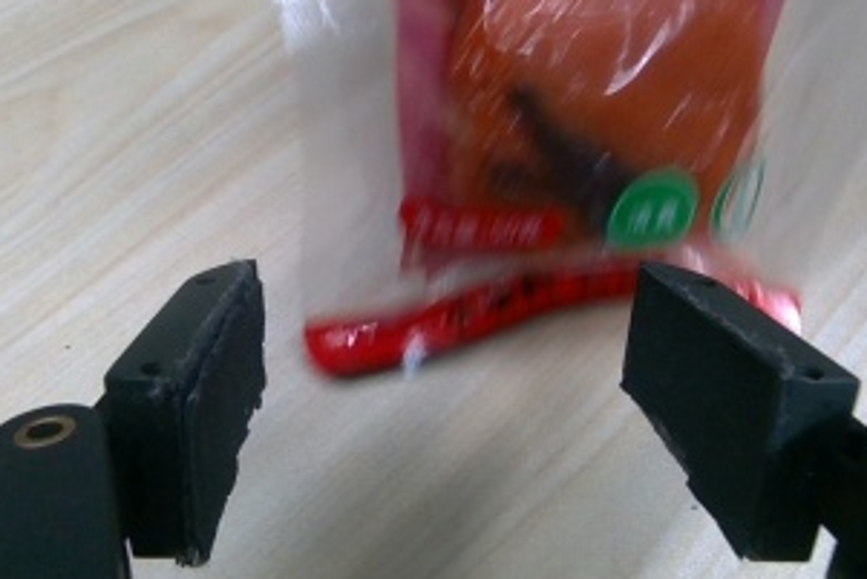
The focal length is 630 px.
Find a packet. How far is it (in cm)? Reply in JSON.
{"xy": [591, 84], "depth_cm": 11.3}
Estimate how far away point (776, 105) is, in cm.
17.4
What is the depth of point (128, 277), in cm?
15.6
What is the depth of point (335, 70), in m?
0.184
